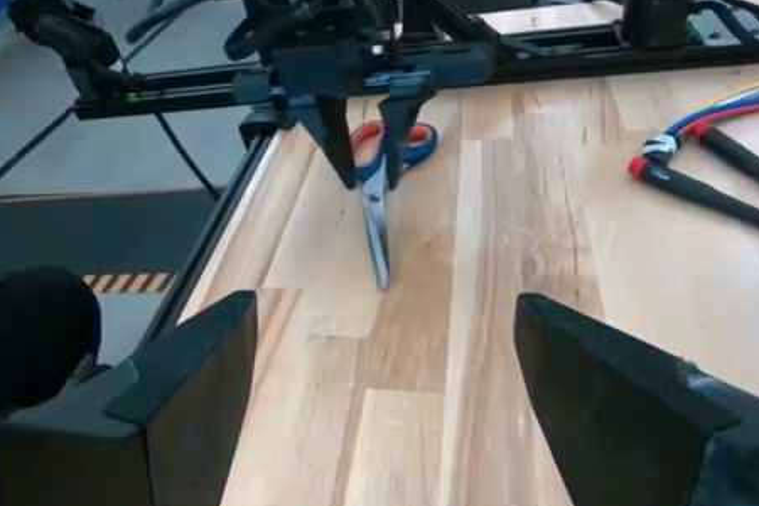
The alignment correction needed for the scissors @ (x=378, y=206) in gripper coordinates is 1.7cm to the right and 7.6cm down.
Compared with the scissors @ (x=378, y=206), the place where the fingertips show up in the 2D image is lower.
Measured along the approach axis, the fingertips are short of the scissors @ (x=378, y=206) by 27.7cm.
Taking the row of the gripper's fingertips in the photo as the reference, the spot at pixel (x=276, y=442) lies below it.
